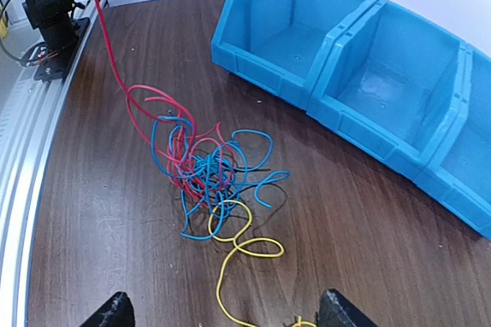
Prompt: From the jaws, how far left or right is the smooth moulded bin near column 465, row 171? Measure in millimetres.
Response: right 341 millimetres

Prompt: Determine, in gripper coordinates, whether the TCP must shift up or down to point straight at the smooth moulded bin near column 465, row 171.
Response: down

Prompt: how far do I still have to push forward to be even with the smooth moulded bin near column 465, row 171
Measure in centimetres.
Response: ~21.1 centimetres

